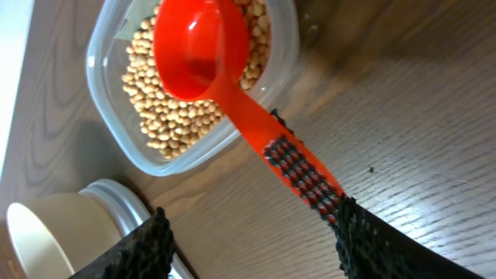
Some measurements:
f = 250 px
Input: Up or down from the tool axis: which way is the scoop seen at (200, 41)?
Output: up
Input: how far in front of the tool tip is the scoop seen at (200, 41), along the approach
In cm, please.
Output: 10.1
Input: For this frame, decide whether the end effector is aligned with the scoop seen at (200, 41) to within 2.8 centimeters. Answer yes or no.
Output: No
